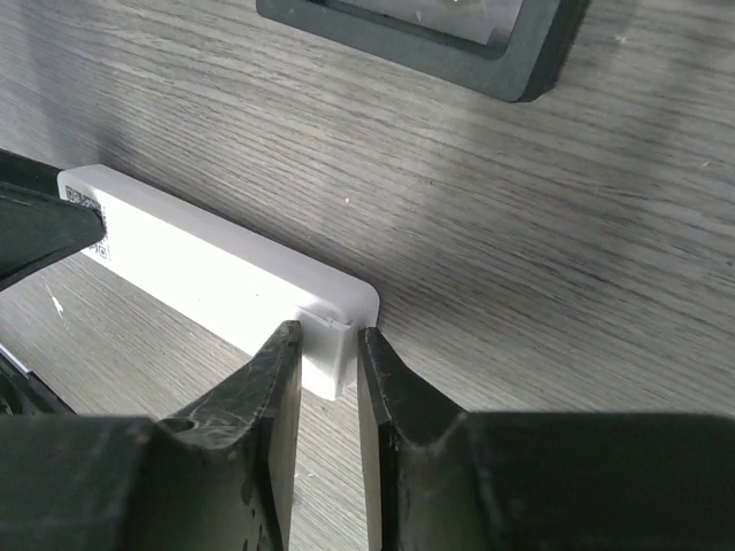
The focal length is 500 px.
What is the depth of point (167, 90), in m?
0.177
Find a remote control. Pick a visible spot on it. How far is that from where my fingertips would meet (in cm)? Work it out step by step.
Where the fingertips would meet: pixel (330, 333), depth ≈ 14.9 cm
Remote control: pixel (217, 269), depth ≈ 16.6 cm
Forward = object depth - fingertip depth = 16.6 - 14.9 = 1.7 cm
Right of the fingertips ≈ -3.8 cm
Down from the fingertips ≈ -2.0 cm
Total distance = sqrt(forward^2 + right^2 + down^2) = sqrt(1.7^2 + (-3.8)^2 + (-2.0)^2) = 4.6 cm
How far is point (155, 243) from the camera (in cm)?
18.1
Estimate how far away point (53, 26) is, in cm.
20.3
